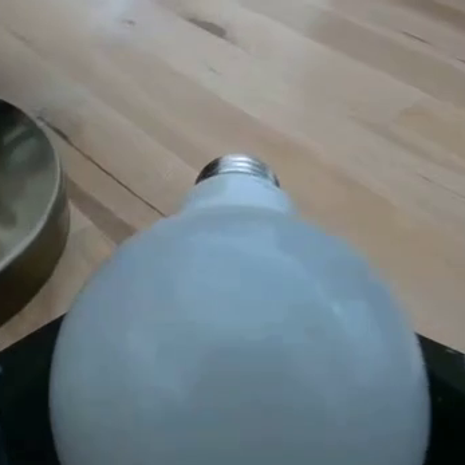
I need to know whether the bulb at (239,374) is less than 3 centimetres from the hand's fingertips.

no

